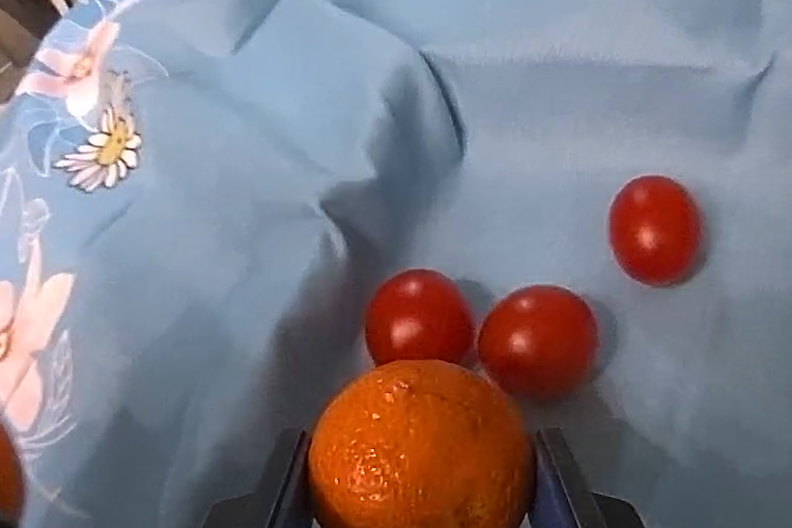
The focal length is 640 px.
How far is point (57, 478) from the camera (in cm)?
18.6
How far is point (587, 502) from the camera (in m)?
0.092
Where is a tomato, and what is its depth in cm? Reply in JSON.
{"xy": [537, 344], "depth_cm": 14.6}
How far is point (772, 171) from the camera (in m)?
0.165
